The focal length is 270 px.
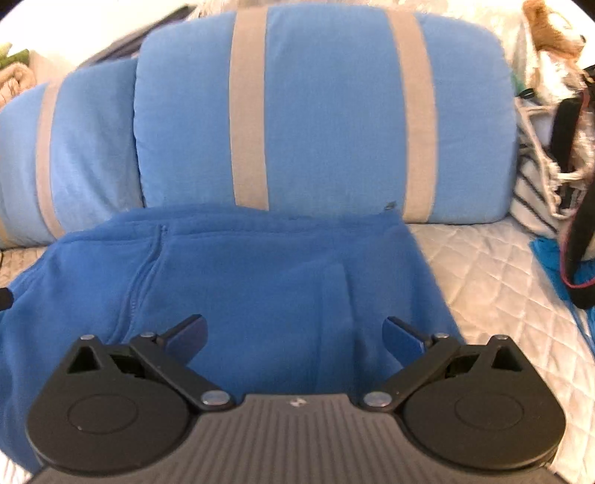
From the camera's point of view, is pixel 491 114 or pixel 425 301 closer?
pixel 425 301

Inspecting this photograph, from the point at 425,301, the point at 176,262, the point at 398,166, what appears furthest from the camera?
the point at 398,166

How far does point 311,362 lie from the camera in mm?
173

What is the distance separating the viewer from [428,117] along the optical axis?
0.926ft

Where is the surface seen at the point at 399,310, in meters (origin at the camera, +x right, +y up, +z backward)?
(0.079, -0.046, -0.199)

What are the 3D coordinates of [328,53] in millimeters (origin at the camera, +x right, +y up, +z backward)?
(39, 236, -268)

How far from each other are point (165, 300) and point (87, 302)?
3.81 inches

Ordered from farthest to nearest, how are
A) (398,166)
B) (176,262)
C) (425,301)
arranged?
(398,166), (176,262), (425,301)

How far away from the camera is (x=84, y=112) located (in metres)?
0.297

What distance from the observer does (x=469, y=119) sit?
277 mm

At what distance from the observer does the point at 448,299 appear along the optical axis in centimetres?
23.9

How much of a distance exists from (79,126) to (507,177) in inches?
25.61

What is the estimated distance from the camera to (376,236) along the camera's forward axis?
0.841 ft

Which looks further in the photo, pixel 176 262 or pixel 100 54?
pixel 100 54

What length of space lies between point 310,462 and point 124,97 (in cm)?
47.1

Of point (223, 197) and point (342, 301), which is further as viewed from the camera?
point (223, 197)

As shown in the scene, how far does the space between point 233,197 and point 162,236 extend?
103mm

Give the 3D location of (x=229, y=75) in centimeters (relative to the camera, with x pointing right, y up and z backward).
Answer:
(-8.2, 21.5, -28.4)

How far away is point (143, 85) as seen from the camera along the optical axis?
29.8cm

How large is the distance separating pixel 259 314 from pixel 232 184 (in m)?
0.186

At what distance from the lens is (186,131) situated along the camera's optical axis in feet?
1.023

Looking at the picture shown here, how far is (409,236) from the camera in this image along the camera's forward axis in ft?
0.839

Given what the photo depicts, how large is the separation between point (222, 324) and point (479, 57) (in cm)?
45.1
